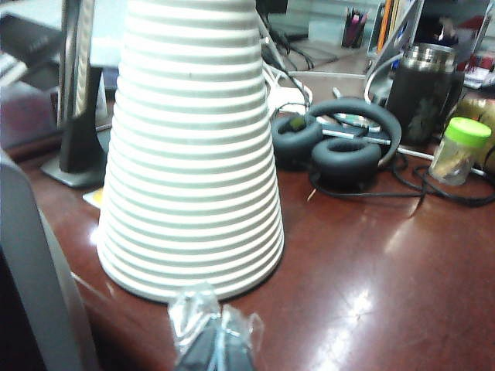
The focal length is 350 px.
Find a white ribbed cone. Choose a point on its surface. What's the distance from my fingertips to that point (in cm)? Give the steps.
Where the fingertips would meet: pixel (219, 327), depth ≈ 9.5 cm
White ribbed cone: pixel (193, 148), depth ≈ 23.5 cm
Forward = object depth - fingertip depth = 23.5 - 9.5 = 14.0 cm
Right of the fingertips ≈ -3.1 cm
Down from the fingertips ≈ -6.4 cm
Distance = √(forward² + right² + down²) = √(14.0² + (-3.1)² + (-6.4)²) = 15.7 cm
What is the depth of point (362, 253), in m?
0.342
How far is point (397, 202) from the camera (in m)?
0.433
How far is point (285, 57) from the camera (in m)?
1.180
